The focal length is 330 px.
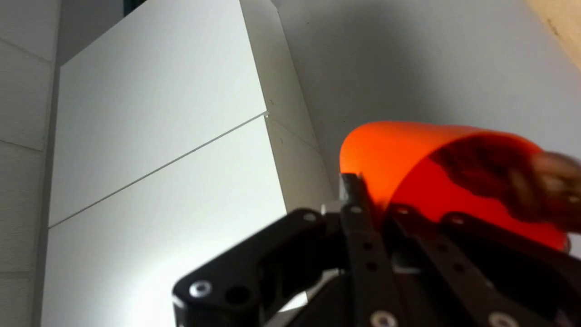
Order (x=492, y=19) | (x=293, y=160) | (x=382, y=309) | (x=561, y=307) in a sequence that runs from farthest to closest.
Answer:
(x=492, y=19) > (x=293, y=160) > (x=561, y=307) > (x=382, y=309)

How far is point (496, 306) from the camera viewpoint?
73 millimetres

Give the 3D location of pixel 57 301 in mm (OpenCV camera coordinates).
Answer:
(-467, 271, 663)

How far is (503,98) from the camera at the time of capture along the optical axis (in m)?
0.61

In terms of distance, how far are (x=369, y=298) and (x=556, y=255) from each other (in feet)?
0.22

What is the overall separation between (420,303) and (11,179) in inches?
44.11

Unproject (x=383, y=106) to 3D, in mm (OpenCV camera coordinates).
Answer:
(196, -127, 719)

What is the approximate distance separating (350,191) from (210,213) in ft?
1.34

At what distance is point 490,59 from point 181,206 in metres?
0.63

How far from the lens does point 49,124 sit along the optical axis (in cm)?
102.0

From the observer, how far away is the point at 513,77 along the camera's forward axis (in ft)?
2.00

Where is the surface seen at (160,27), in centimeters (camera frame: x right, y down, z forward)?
(-28.2, -29.5, 71.2)

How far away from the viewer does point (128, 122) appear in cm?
68.5

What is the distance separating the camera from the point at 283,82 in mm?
686

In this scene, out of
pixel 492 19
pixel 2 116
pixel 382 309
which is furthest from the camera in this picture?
pixel 2 116

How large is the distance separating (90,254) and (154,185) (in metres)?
0.20

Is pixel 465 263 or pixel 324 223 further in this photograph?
pixel 324 223

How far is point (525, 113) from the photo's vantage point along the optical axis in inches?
23.09

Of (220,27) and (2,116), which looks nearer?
(220,27)

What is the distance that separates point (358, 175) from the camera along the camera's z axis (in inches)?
6.60

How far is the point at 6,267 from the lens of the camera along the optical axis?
81.8 centimetres

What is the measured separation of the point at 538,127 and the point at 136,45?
0.81 meters
